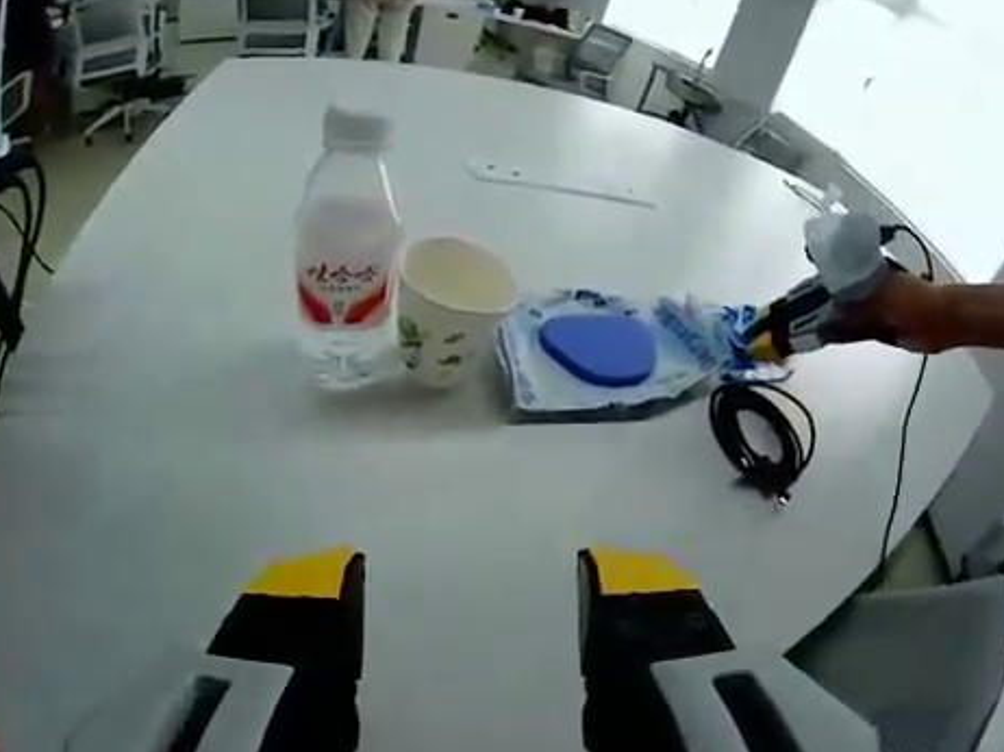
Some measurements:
Along its longest axis, the paper cup near (x=437, y=274) measures 9.3 cm.
By my estimate, the paper cup near (x=437, y=274) is 29.1 cm from the camera.
A gripper closing on the paper cup near (x=437, y=274) needs an opening of about 6.2 cm.
The paper cup near (x=437, y=274) and the bottle near (x=344, y=220) sit about 9.9 cm from each other.
The bottle near (x=344, y=220) sits 19.9 cm from the camera.
